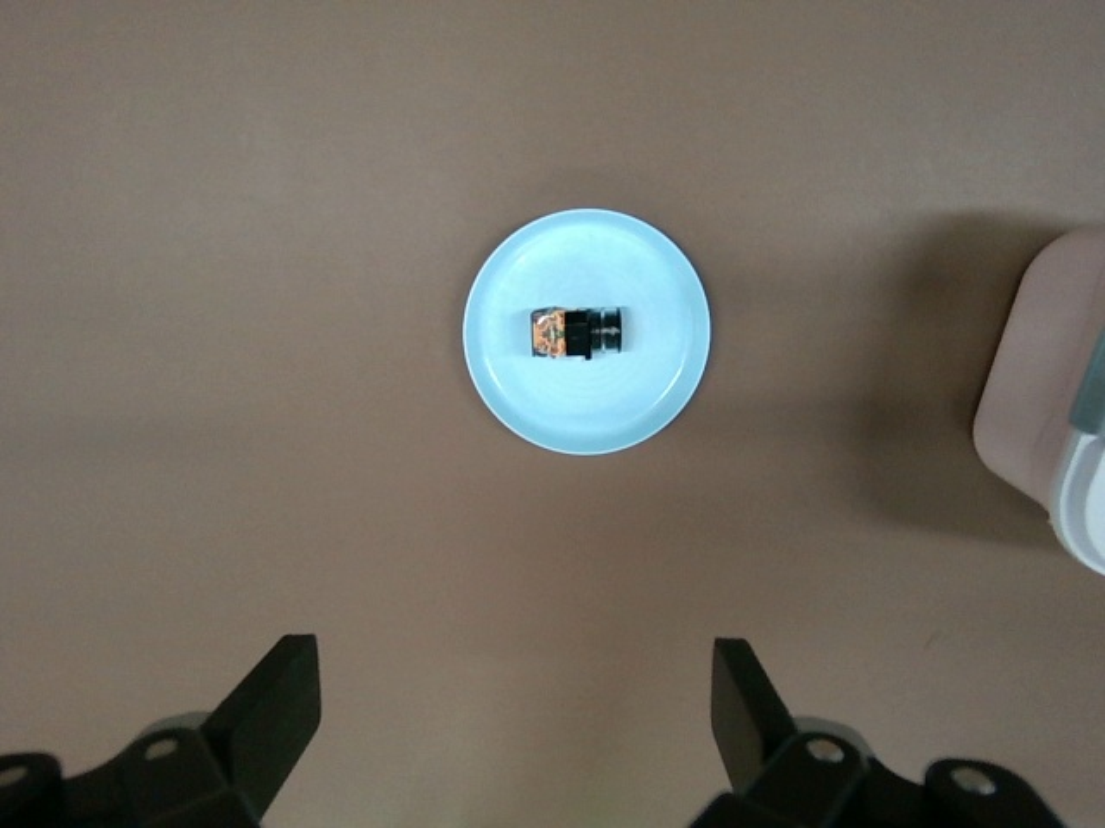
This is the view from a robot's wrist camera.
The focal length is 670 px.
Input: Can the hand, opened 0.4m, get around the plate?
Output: Yes.
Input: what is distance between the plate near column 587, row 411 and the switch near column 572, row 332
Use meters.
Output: Around 0.074m.
